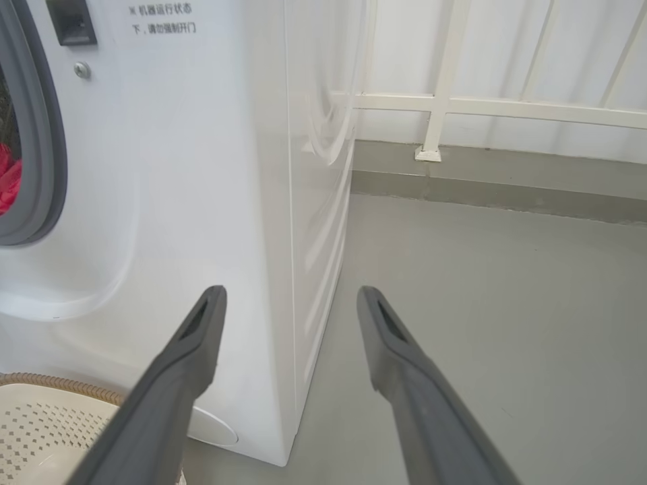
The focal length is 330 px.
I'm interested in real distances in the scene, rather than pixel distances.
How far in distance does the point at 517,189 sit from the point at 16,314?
1.087 meters

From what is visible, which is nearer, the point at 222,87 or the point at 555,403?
the point at 222,87

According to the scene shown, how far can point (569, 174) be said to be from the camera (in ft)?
3.353

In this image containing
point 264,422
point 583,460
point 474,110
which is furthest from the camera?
point 474,110

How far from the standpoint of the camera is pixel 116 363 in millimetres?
312

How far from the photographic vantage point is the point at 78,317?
0.907 feet

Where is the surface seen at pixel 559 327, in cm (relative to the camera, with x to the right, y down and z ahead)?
(43.1, 15.8, 64.5)

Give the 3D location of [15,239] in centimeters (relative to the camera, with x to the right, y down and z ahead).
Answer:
(-27.2, -0.4, 25.6)

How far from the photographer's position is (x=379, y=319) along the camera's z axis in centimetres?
9.1

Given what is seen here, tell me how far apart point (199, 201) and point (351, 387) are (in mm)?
435

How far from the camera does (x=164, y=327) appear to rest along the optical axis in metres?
0.253

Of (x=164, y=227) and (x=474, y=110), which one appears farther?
(x=474, y=110)

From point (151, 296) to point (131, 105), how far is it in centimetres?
13.9

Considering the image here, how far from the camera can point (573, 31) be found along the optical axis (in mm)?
943

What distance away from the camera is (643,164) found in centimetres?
110.7

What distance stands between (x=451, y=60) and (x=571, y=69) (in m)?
0.334

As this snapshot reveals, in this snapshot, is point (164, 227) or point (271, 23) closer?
point (271, 23)

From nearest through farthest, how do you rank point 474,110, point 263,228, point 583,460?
point 263,228 → point 583,460 → point 474,110

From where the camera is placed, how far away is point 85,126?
18.1 cm

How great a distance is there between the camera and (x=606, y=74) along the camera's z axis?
971mm

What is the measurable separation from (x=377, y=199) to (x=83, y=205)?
0.878 m

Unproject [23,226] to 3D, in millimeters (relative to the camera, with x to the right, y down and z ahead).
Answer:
(-249, -15, 242)

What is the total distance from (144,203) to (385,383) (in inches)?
6.50
